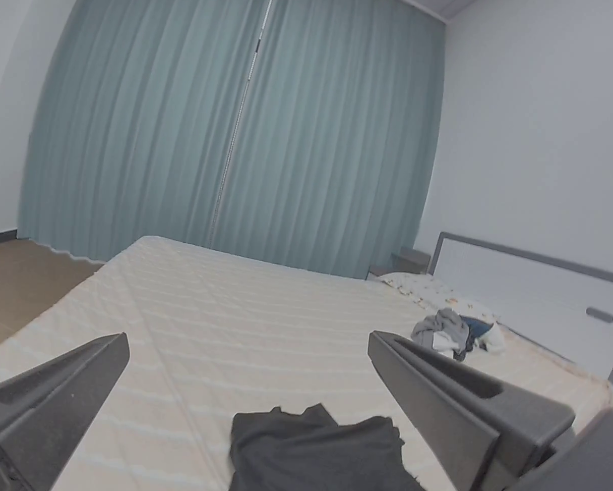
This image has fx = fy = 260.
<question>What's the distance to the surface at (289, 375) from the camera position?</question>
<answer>60.6 centimeters, roughly.</answer>
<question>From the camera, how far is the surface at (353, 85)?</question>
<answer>Close to 183.5 centimeters.</answer>
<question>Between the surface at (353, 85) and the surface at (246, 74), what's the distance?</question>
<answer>83.4 centimeters</answer>
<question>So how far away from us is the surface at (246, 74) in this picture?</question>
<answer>It's about 159.6 centimeters away.</answer>
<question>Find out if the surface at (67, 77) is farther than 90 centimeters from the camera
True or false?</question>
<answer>True</answer>
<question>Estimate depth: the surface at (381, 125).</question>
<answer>196.5 centimeters or so.</answer>
